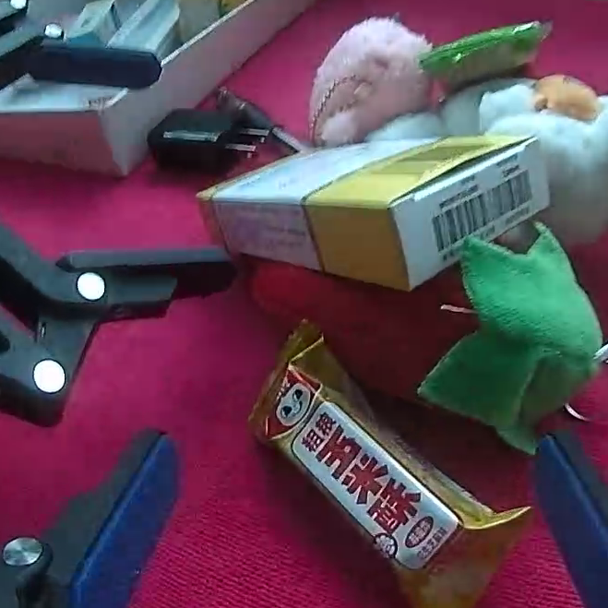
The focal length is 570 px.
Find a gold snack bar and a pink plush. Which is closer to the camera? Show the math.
Gold snack bar: pixel (392, 489), depth ≈ 12.3 cm
Pink plush: pixel (369, 78), depth ≈ 20.6 cm
Compare the depths: 12.3 < 20.6
Closer: gold snack bar
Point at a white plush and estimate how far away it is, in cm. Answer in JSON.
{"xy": [595, 152], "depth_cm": 16.0}
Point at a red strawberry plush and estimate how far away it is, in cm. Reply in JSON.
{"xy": [364, 327], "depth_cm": 14.5}
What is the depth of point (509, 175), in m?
0.137
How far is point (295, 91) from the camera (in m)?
0.304
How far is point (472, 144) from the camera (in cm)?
14.6
